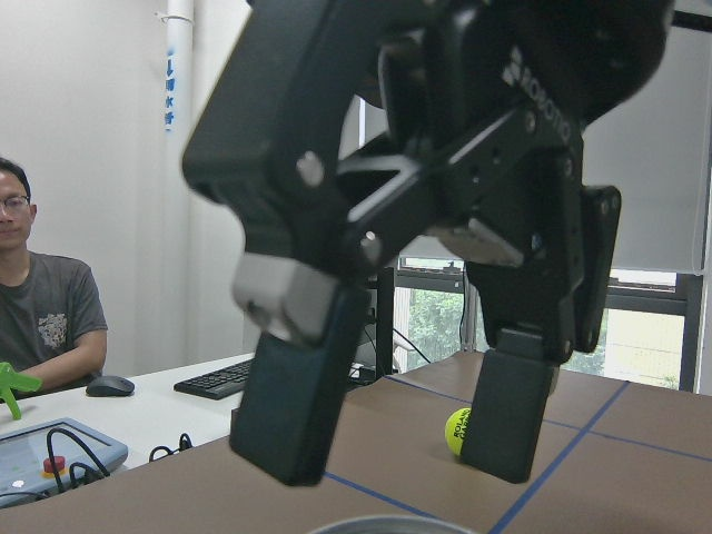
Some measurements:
Estimate the real-world distance between the spot at pixel [353, 310] and the spot at pixel [167, 304]. (in feet)
Close to 8.6 feet.

Estimate the camera's range to the spot at pixel [130, 275]. (in feet)
It's 8.7 feet away.

Is the spot at pixel [465, 500] or is the spot at pixel [190, 260] the farther one from the camera?
Looks like the spot at pixel [190, 260].

The spot at pixel [466, 148] or the spot at pixel [186, 333], which one's closer?
The spot at pixel [466, 148] is closest.

